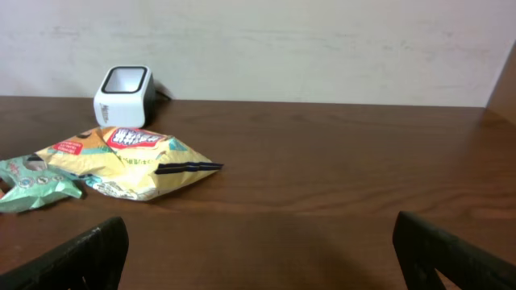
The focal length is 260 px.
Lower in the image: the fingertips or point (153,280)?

point (153,280)

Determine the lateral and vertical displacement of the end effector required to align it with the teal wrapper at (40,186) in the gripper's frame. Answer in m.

0.260 m left / 0.105 m down

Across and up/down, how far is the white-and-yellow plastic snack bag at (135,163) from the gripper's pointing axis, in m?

0.152 m left / 0.087 m down

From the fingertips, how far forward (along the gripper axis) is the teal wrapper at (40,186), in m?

about 0.188 m

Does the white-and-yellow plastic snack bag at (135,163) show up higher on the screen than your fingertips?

yes

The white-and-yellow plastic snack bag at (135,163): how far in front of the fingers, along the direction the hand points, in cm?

about 21.3 cm

